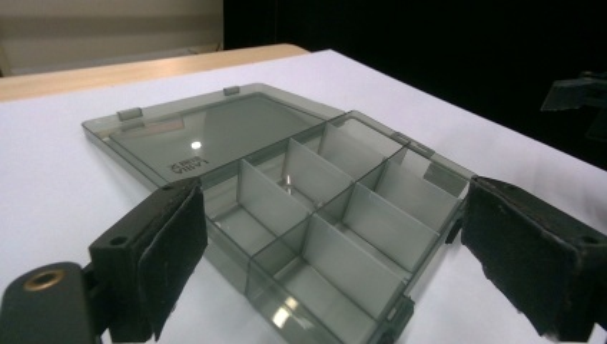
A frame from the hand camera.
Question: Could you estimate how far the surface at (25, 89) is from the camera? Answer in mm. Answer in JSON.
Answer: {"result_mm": 328}

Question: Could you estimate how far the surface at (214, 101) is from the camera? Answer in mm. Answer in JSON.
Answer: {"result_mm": 343}

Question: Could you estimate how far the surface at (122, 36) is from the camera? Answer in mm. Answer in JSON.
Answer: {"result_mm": 1503}

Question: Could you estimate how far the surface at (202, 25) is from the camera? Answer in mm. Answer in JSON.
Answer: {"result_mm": 1724}

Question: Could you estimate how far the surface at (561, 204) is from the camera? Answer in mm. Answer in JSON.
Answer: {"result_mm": 325}

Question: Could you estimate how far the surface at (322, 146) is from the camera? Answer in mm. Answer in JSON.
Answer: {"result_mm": 286}

